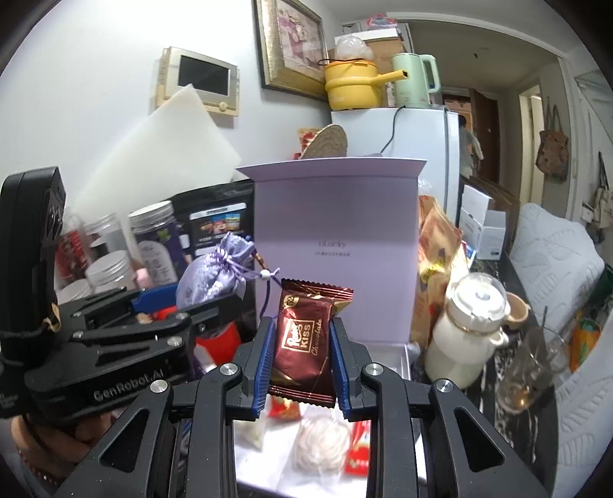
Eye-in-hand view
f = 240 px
Comparing point (292, 267) with point (321, 452), the object at greater depth is point (292, 267).
Comparing point (483, 277) with point (258, 66), the object at greater depth is point (258, 66).
Comparing point (227, 160) with point (183, 255), the object at greater depth is point (227, 160).
The range from the camera to point (105, 314) is 0.117 meters.
